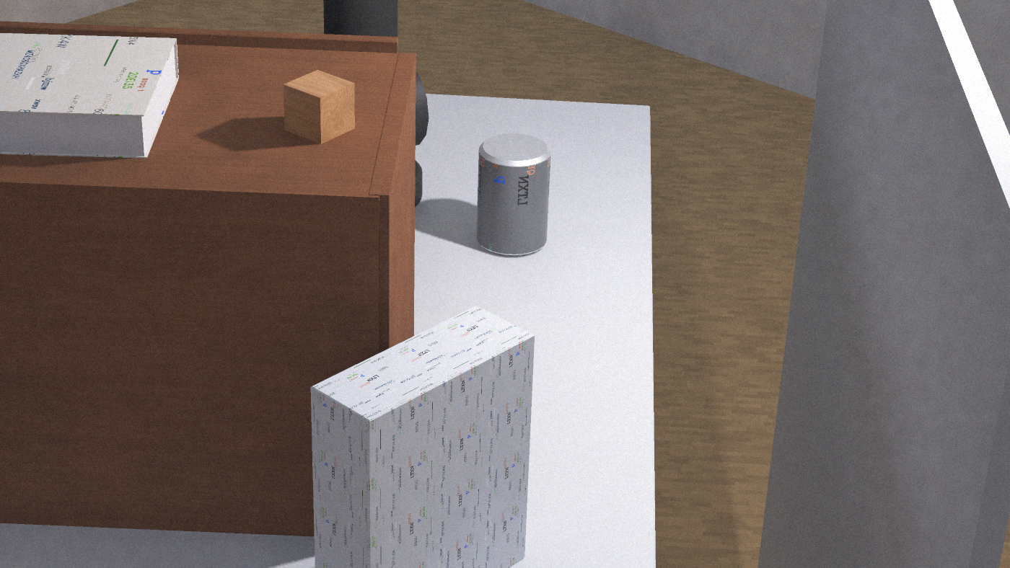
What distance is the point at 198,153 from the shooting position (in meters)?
1.390

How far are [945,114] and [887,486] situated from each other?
1.132 feet

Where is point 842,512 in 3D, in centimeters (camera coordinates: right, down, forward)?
(33.6, 22.7, 183.4)

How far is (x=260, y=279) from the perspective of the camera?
1371mm

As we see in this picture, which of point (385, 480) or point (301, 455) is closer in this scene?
point (385, 480)

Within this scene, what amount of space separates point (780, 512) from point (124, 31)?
113.2 cm

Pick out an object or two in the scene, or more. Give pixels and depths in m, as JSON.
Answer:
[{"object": "cube", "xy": [319, 106], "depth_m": 1.396}]

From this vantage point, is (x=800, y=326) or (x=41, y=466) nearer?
(x=41, y=466)

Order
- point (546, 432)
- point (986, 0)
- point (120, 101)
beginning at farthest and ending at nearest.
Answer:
point (986, 0), point (546, 432), point (120, 101)

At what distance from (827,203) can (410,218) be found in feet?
2.211

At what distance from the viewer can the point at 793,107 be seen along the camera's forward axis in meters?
4.500

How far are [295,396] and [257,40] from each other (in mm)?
383

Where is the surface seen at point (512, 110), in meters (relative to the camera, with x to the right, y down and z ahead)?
(0.009, -0.210, 2.234)

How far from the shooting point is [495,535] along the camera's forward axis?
142.7 centimetres

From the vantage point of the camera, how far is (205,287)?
137.6 cm

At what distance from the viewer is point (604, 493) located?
1550 mm

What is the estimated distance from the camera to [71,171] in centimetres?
135.6

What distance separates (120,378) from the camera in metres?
1.417
